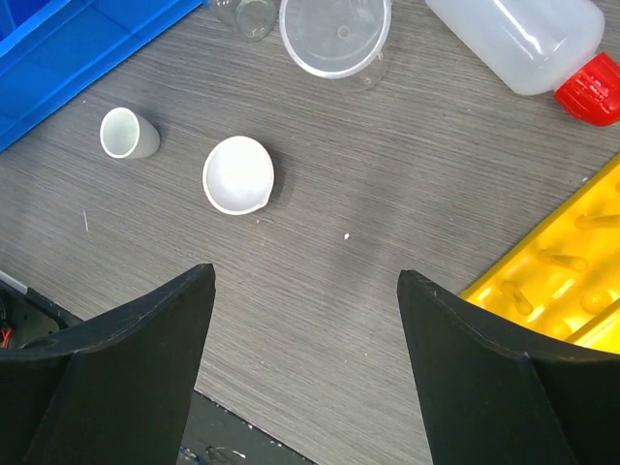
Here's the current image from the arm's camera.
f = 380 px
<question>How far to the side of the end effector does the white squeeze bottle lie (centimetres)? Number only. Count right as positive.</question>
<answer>13.7</answer>
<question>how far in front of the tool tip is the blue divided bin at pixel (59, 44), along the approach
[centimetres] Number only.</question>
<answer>25.2</answer>
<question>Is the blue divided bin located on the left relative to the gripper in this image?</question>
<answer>Yes.</answer>
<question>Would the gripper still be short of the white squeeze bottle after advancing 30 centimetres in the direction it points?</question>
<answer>No.</answer>
